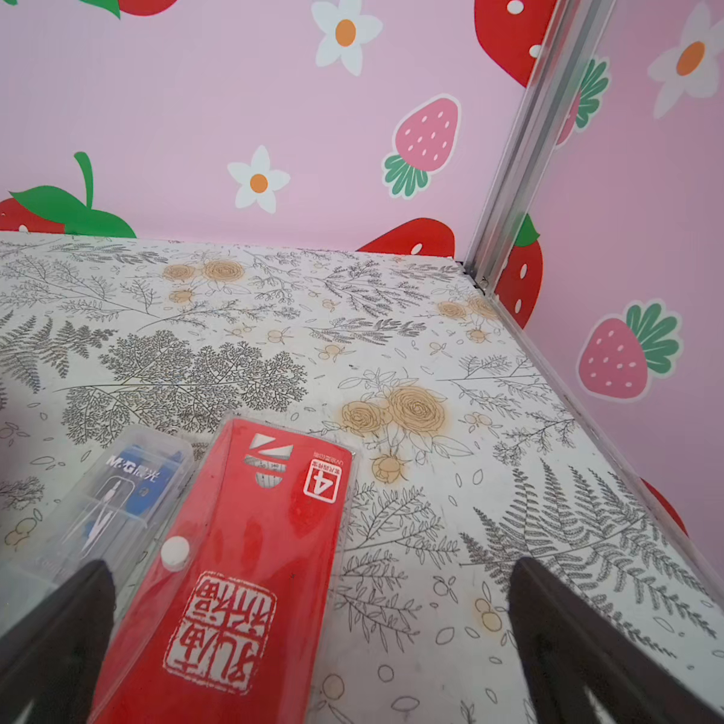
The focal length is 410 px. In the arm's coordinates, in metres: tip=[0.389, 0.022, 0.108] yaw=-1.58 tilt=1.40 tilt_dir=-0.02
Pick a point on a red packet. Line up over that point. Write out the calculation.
Red packet: pixel (215, 644)
Spot straight below the gripper: (279, 711)
Error right in the image ≈ -0.026 m
Error up in the image ≈ 0.019 m
Image right, in the arm's axes = (cos(yaw), sin(yaw)) = (cos(-1.58), sin(-1.58)) = (-0.009, -1.000)
Image up, in the arm's axes = (-sin(yaw), cos(yaw)) = (1.000, -0.009)
Move = error right × image right + error up × image up = -0.026 × (-0.009, -1.000) + 0.019 × (1.000, -0.009) = (0.019, 0.026) m
Target = tip + move = (0.389, 0.022) + (0.019, 0.026) = (0.408, 0.048) m
Distance to move = √(0.019² + 0.026²) = 0.032 m
Already lined up (within 0.02 m)? 0.032 ≥ 0.02, so no
